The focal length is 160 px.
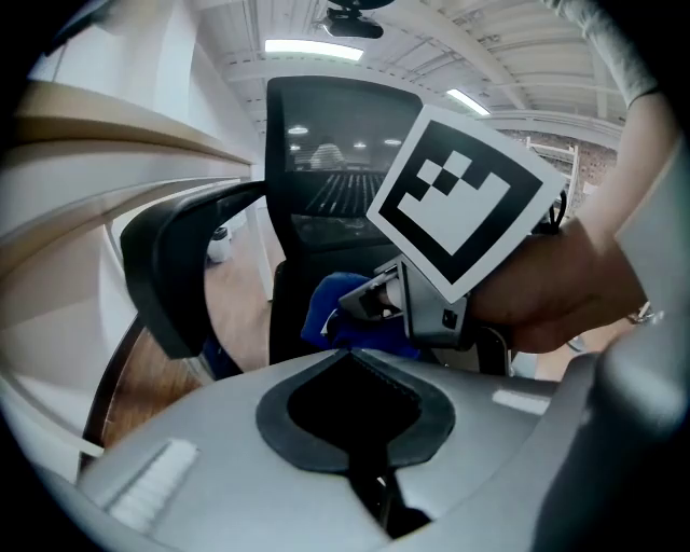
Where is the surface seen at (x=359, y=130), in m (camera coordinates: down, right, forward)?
(-0.371, 0.035, 0.345)

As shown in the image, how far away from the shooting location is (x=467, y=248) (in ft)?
0.22

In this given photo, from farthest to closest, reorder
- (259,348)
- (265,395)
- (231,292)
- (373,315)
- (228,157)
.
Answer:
(231,292) → (259,348) → (228,157) → (373,315) → (265,395)

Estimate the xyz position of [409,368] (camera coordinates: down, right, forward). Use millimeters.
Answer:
(42, 27, 62)

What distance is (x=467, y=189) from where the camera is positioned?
2.38 inches

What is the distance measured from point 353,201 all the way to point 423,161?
13.75 inches

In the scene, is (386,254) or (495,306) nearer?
(495,306)

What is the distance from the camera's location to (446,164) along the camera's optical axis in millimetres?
64

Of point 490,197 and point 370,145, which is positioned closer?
point 490,197

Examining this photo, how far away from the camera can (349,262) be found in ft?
1.39

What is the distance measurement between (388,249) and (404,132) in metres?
0.36

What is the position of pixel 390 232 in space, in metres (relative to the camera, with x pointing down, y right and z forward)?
(-0.024, 0.027, 0.095)

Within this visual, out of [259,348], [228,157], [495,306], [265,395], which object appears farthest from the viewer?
[259,348]

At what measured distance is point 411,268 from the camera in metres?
0.10

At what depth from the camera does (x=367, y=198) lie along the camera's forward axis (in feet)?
1.33

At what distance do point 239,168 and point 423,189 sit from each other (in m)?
0.63

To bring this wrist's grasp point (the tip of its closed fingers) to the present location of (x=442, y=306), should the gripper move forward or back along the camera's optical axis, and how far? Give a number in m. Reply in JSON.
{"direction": "back", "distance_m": 0.022}

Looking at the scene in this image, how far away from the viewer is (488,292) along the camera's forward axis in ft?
0.23

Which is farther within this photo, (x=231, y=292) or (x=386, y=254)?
(x=231, y=292)

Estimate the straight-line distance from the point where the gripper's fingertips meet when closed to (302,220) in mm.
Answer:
339

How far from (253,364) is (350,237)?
2.283 ft

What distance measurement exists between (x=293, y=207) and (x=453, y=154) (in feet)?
1.13

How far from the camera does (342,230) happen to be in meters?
0.44

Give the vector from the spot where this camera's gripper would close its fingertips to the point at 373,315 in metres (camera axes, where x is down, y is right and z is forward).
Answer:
(-0.015, 0.016, 0.030)

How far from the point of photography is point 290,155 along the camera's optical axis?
1.012 feet

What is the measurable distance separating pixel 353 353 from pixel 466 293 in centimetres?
6.7

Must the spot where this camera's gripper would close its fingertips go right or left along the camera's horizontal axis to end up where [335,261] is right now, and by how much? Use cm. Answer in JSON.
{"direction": "left", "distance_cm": 3.5}
